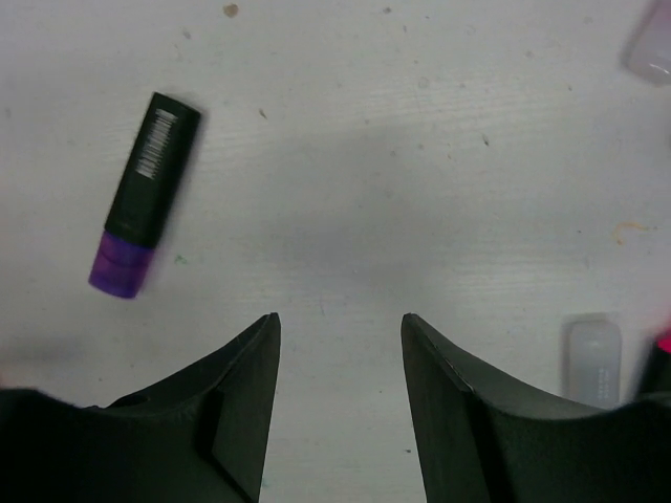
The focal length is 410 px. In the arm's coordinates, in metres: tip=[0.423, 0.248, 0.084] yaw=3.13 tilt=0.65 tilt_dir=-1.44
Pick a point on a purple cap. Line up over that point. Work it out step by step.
Purple cap: at (122, 262)
Where the gripper would land: (355, 263)
Offset right in the picture ~ -0.116 m
Offset up in the picture ~ 0.003 m
Picture right, in the arm's axes = (cos(yaw), sin(yaw)) = (cos(3.13), sin(3.13)) = (-1.000, 0.012)
Picture up, in the arm's axes = (-sin(yaw), cos(yaw)) = (-0.012, -1.000)
Move = offset right * picture right + offset up * picture up = -0.116 * (-1.000, 0.012) + 0.003 * (-0.012, -1.000) = (0.116, -0.004) m
New position = tip + move = (0.423, 0.248) + (0.116, -0.004) = (0.539, 0.244) m
Length of the move = sqrt(0.116**2 + (-0.004)**2) = 0.116 m
Lined up before the move (within 0.02 m)? 0.116 >= 0.02, so no
